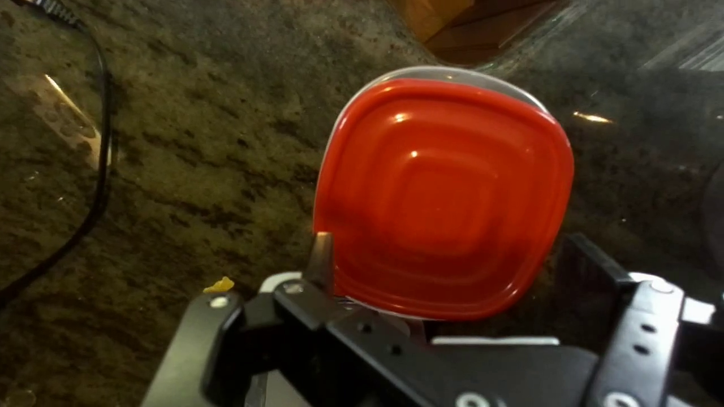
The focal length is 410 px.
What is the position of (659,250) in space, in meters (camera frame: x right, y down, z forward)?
(0.272, 0.042, 0.384)

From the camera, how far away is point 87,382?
0.409 m

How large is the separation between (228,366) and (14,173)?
1.177 ft

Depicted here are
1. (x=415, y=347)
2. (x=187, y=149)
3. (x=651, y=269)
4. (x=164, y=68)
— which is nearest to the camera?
(x=415, y=347)

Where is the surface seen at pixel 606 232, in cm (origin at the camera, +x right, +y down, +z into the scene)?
(21.8, 2.5, 37.6)

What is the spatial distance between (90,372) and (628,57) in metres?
0.555

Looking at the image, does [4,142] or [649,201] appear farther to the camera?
[649,201]

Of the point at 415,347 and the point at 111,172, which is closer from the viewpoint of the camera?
the point at 415,347

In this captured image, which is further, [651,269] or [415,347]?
[651,269]

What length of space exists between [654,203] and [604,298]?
303mm

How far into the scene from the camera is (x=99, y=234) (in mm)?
358

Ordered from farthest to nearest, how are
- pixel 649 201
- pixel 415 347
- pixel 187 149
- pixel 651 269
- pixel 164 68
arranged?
pixel 651 269 → pixel 649 201 → pixel 187 149 → pixel 164 68 → pixel 415 347

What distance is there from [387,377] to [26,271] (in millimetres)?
421

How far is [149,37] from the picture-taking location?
0.307m

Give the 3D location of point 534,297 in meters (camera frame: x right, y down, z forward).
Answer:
(0.162, 0.088, 0.397)

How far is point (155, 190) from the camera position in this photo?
0.347 m

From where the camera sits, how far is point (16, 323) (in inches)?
15.13

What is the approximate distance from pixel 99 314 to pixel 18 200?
11.9cm

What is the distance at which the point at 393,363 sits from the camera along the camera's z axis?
0.264 ft

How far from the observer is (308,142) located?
338 mm

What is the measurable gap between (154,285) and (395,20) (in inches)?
12.11

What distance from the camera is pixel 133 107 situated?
324 mm

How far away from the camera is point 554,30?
32.0 cm
